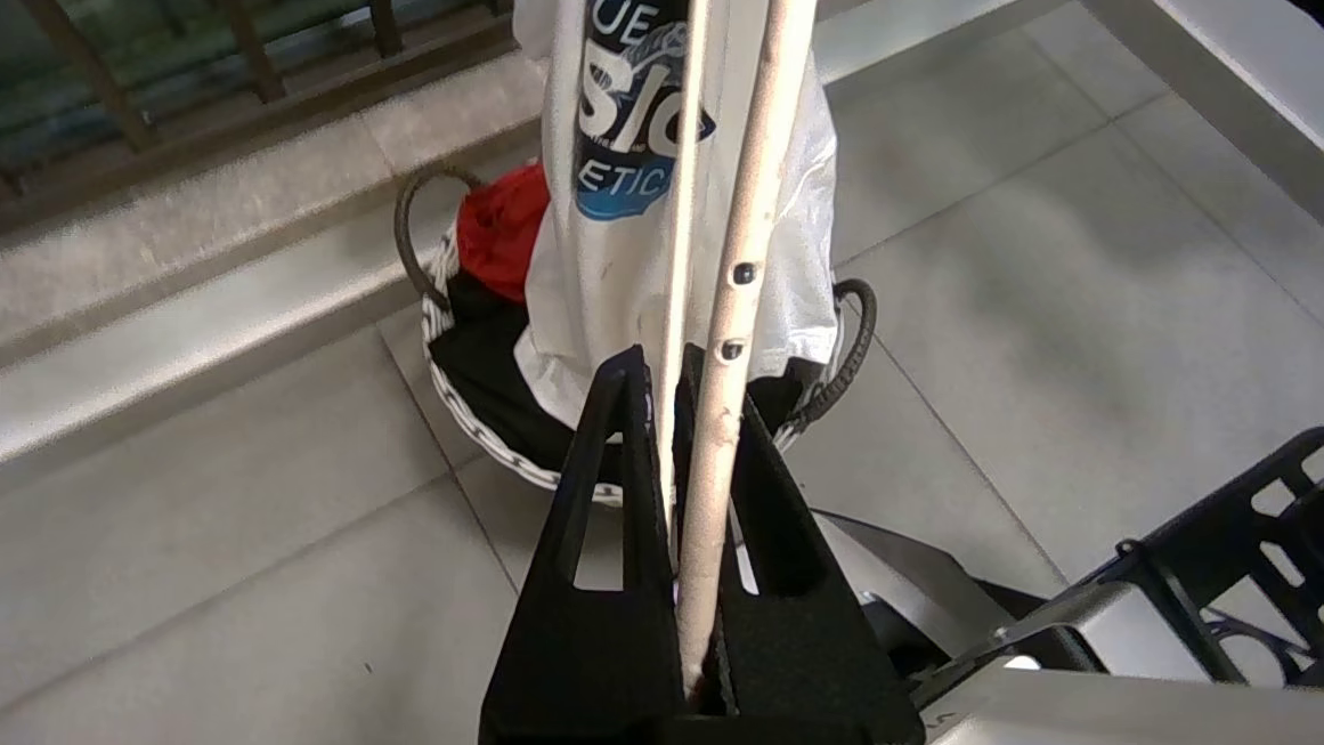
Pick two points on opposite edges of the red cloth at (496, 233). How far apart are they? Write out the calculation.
Real span: about 11.2 cm
Opposite edges: (484, 284), (512, 171)
Span in pixels = sqrt((512 - 484)^2 + (284 - 171)^2) = 116 px
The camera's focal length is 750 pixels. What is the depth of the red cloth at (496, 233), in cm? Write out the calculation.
Distance = focal length * real span / span in pixels = 750 * 11.2 / 116 = 72.4 cm
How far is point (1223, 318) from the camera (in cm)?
108.9
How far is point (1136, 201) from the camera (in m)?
1.144
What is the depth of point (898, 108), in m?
1.166
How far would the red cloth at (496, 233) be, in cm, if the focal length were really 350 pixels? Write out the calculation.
Distance = focal length * real span / span in pixels = 350 * 11.2 / 116 = 33.8 cm
